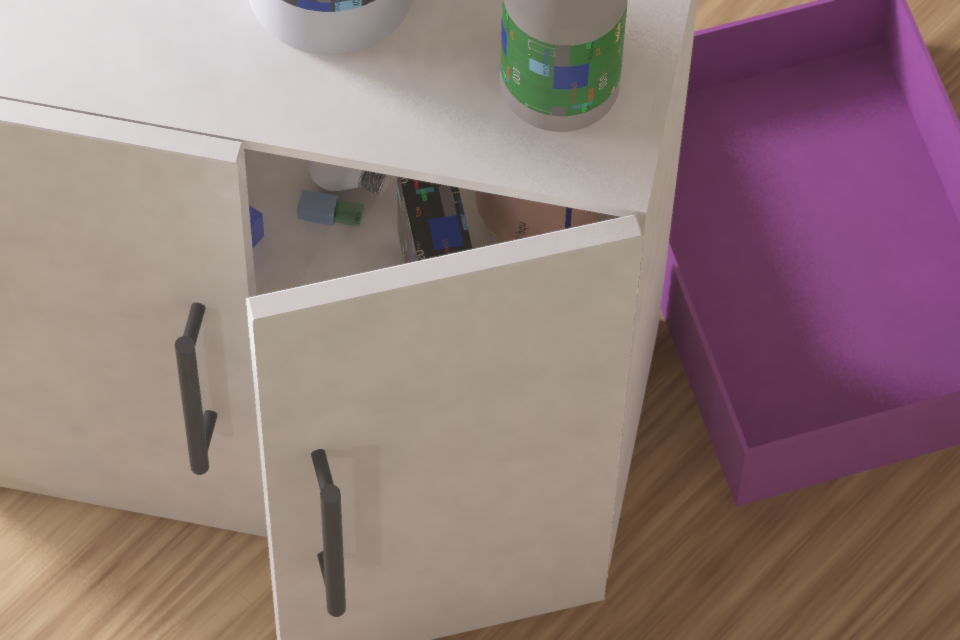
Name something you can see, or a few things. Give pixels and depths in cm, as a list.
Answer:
- plug [328,209]: 201.7 cm

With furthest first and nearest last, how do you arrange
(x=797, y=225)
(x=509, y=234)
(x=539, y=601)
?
(x=797, y=225)
(x=539, y=601)
(x=509, y=234)

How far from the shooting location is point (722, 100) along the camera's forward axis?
7.664 ft

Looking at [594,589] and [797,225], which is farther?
[797,225]

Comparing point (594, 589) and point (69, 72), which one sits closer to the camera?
point (69, 72)

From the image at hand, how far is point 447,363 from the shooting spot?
6.032 ft

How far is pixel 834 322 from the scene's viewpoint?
2257 mm

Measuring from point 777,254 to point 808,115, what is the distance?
0.11 m

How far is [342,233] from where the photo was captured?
2024mm

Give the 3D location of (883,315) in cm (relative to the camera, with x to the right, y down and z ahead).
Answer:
(25.8, -0.3, 225.9)

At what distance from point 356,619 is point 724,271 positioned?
36.0cm

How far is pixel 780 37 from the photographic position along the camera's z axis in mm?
2312

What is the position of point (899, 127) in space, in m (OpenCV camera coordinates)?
(0.276, -0.127, 2.328)

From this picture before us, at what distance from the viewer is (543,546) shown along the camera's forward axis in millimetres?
2070

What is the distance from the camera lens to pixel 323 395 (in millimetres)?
1835

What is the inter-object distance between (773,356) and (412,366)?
0.47 m

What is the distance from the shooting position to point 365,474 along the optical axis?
192.7cm

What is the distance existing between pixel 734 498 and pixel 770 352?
0.11 metres
